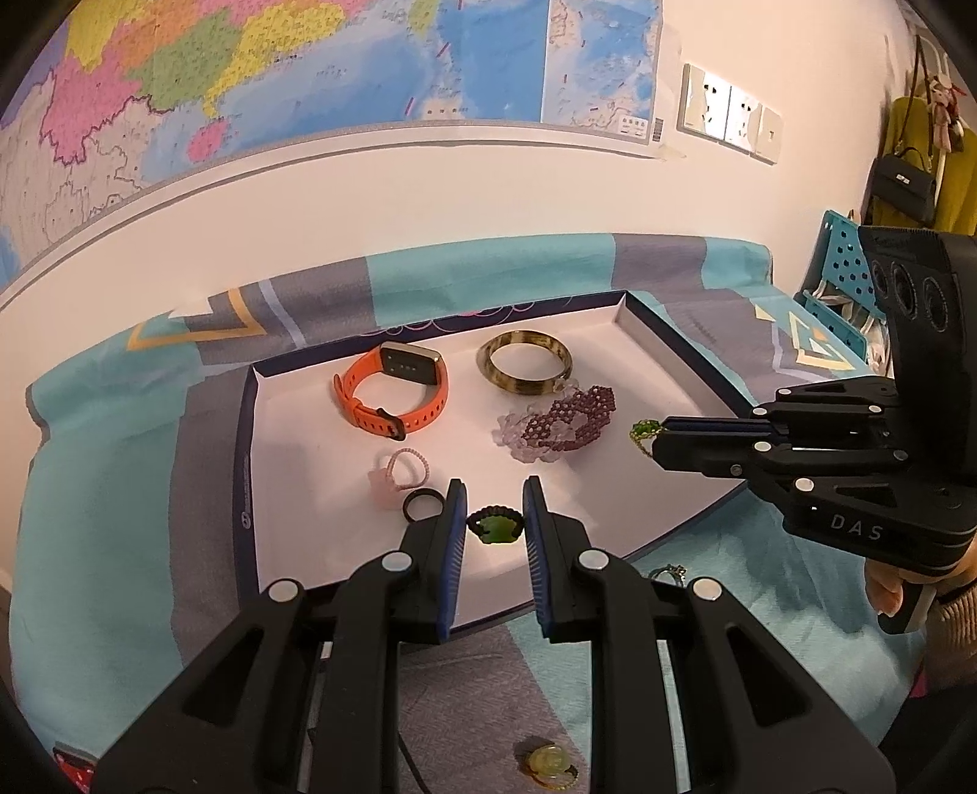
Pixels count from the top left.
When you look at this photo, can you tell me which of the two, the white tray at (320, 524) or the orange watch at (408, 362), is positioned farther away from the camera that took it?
The orange watch
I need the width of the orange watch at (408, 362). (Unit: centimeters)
6.8 cm
